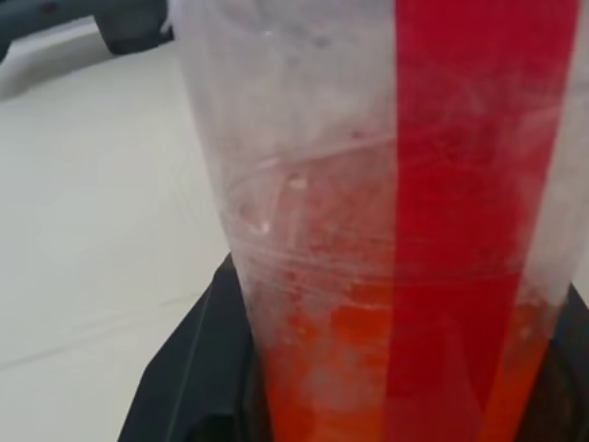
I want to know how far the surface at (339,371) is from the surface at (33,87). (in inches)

Approx. 15.7 inches.

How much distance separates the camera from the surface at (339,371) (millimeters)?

Approx. 61 millimeters.

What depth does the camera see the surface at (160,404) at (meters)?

Approx. 0.061 meters.

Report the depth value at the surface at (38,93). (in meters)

Approx. 0.378 meters.

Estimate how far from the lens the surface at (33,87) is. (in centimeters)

Approx. 39.2 centimeters.

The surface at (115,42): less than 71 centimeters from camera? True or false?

True.

